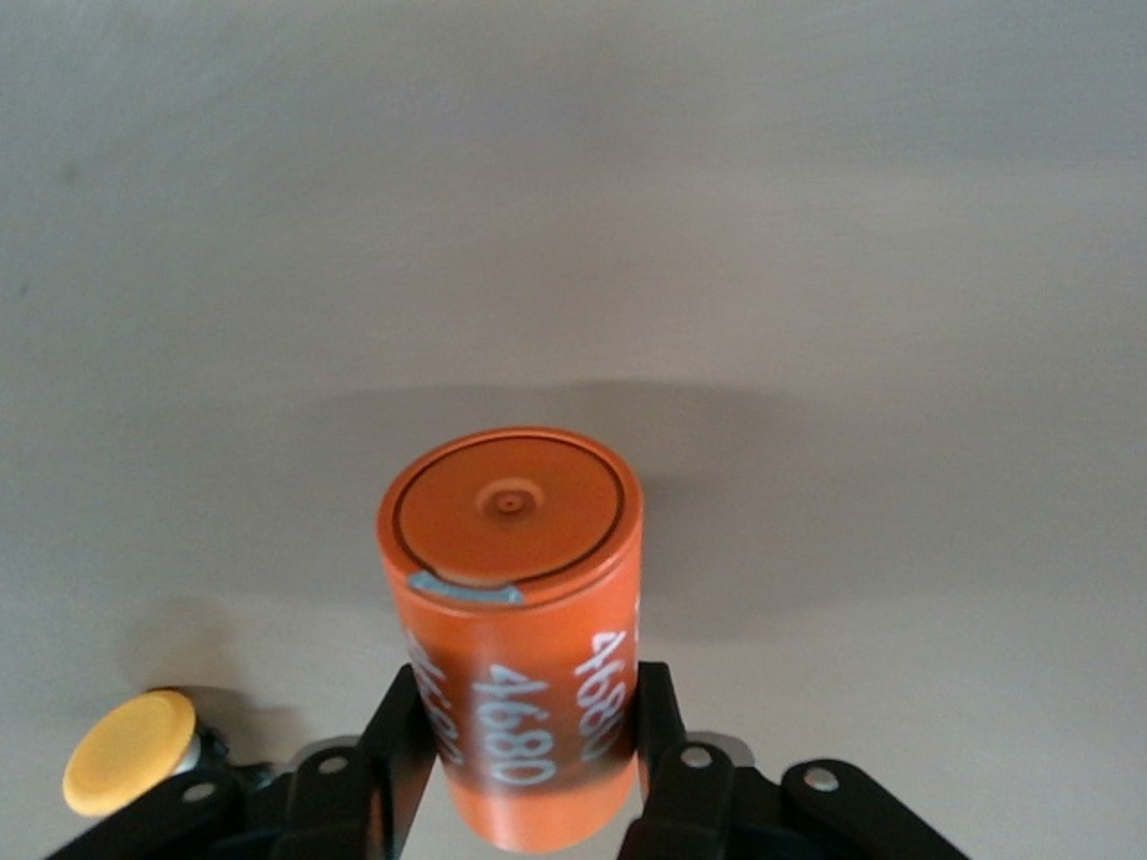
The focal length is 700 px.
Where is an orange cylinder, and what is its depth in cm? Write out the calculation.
Position in the image: (511, 527)
Edge pixels: (407, 640), (635, 640)
Size in pixels = 635 - 407 = 228 px
Actual size ~ 3.9 cm
Distance from the camera = focal length * actual size / size in pixels = 700 * 3.9 / 228 = 12.0 cm
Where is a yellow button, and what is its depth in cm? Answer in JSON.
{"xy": [137, 744], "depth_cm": 21.2}
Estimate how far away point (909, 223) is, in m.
0.133
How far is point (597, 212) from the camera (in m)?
0.135
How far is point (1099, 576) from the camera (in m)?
0.179
